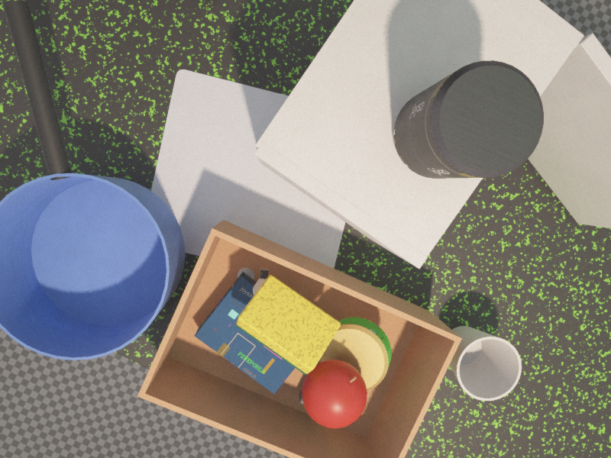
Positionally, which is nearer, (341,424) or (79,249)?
(341,424)

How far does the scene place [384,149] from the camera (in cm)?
42.8

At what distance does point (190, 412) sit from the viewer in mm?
553

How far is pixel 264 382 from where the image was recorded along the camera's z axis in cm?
63.8

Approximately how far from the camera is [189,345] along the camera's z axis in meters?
0.664

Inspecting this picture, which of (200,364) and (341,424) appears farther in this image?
(200,364)

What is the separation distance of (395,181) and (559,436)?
0.519 meters

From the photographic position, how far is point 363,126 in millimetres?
426

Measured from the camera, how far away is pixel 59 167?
52.5 cm

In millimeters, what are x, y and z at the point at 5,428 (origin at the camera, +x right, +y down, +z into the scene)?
(-854, 569, 1446)

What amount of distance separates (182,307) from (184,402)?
0.113m

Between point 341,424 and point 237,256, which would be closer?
point 341,424

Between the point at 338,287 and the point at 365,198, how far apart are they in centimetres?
14.9

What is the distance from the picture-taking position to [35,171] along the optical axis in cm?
63.7

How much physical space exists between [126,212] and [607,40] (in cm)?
144.9

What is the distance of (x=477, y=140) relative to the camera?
321mm

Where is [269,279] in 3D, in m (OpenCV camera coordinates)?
(-0.041, 0.058, 0.577)

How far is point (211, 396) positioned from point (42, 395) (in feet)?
3.557

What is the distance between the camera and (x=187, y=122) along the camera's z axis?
2.101ft

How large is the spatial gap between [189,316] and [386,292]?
0.853ft

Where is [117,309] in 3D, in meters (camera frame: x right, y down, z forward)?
(-0.242, 0.104, 0.653)
